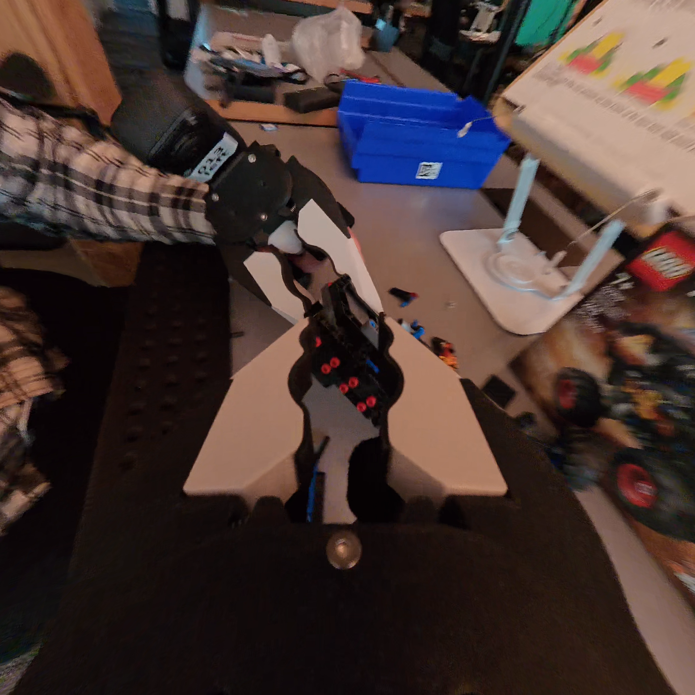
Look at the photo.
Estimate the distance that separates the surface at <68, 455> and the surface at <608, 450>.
54.3 centimetres
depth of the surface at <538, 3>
183.7 centimetres
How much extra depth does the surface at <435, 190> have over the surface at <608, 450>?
31.7 centimetres
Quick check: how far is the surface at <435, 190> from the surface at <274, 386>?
62.0 centimetres
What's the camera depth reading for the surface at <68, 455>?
31.9 centimetres
